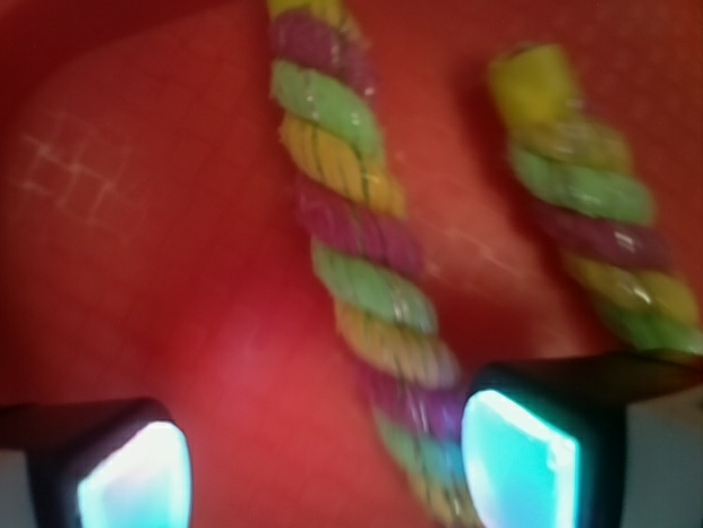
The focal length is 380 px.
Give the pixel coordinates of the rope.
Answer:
[359, 220]

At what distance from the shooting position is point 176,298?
0.079 m

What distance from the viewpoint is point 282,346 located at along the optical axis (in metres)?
0.081

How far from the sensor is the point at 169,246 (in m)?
0.079

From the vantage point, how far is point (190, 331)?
0.079 m

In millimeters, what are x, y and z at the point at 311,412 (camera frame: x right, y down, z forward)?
(-9, 33, 81)

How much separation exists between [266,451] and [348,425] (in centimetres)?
1.9

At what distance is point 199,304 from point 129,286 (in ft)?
0.053

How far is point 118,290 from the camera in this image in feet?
0.256

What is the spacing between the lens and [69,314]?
7.7 centimetres

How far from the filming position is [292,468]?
81mm

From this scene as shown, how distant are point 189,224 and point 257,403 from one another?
42mm

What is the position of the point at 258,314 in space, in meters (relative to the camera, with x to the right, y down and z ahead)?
(-0.020, 0.011, 0.081)

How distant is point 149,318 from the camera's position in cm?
7.9
